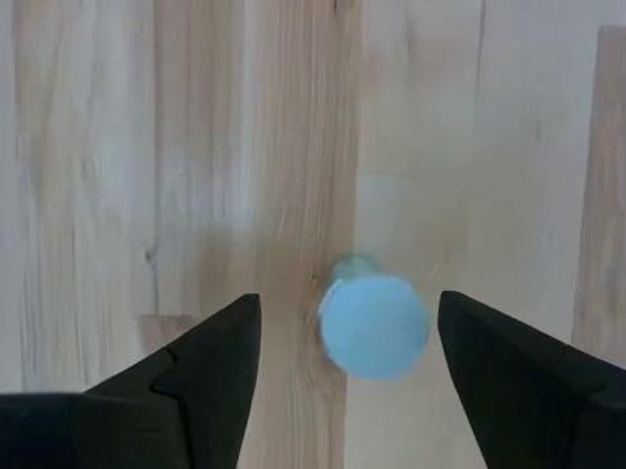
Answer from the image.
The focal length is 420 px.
**Question:** Tell me the distance between the camera and the surface at column 342, row 143. Roughly is fine. Use a full sentence.
**Answer:** From the lens, the surface at column 342, row 143 is about 6 inches away.

**Question:** What's the depth to the surface at column 204, row 285? Roughly is fine. Use a full sentence.
**Answer:** Looking through the camera, the surface at column 204, row 285 is about 6 inches away.

**Question:** What's the distance to the surface at column 41, row 52 from the camera position? Roughly is fine. Use a full sentence.
**Answer:** The surface at column 41, row 52 appears at a camera distance of 6 inches.

**Question:** the depth at the surface at column 38, row 103? Roughly is fine. Use a full sentence.
**Answer:** The surface at column 38, row 103 is at a depth of 6 inches.

**Question:** depth from camera for the surface at column 24, row 275
Roughly is fine. Use a full sentence.
**Answer:** The estimated depth of the surface at column 24, row 275 from the camera is 6 inches.

